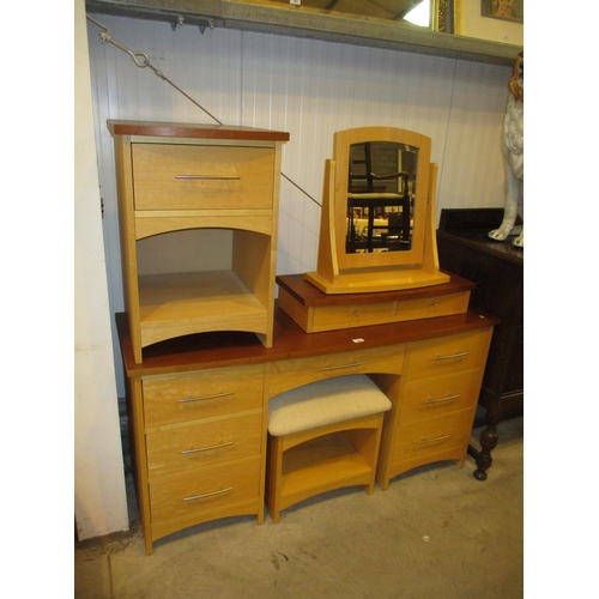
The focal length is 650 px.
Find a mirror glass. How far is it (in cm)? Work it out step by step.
Position in the image: (380, 197)
Endpoints: (375, 252), (386, 141)
Apparent size = sqrt((386 - 375)^2 + (252 - 141)^2) = 112 px
Actual size: about 40.0 cm
Depth = focal length * actual size / apparent size = 650 * 40.0 / 112 = 232.1 cm
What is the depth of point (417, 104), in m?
2.597
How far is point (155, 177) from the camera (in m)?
1.835
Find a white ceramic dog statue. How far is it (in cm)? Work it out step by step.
Position in the image: (513, 157)
Endpoints: (513, 243), (522, 52)
Apparent size = sqrt((522 - 513)^2 + (243 - 52)^2) = 191 px
Actual size: about 72.4 cm
Depth = focal length * actual size / apparent size = 650 * 72.4 / 191 = 246.4 cm
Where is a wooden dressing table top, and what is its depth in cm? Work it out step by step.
Position in the image: (285, 343)
Endpoints: (123, 357), (497, 321)
Apparent size = sqrt((497 - 123)^2 + (357 - 321)^2) = 376 px
Actual size: about 123.8 cm
Depth = focal length * actual size / apparent size = 650 * 123.8 / 376 = 214.0 cm
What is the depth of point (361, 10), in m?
2.264
